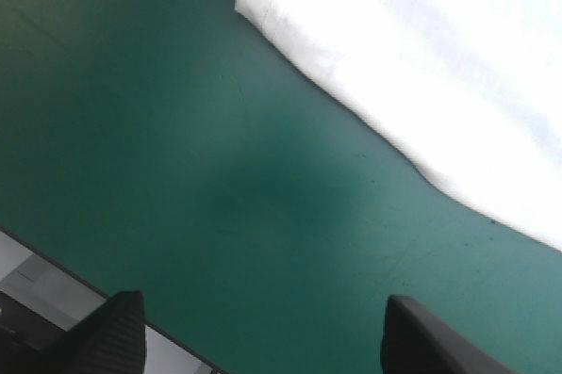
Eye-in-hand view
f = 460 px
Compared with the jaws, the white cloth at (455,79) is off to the right.
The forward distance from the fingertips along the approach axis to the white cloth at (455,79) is 10.7 cm.
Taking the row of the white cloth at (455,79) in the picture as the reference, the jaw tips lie below it.
